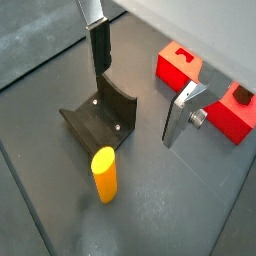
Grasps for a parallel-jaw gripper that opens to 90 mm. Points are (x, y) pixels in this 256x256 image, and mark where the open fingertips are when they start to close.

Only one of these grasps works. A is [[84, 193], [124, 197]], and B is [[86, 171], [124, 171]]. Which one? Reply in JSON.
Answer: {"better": "B", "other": "slips"}

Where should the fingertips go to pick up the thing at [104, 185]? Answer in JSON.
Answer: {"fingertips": [[87, 179], [123, 166]]}

